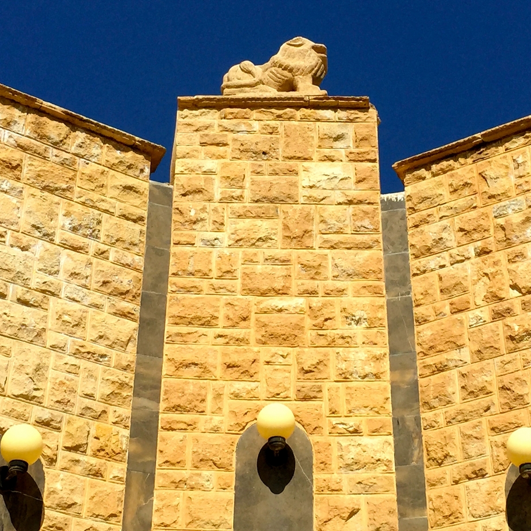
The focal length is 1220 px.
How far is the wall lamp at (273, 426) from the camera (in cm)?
882.0
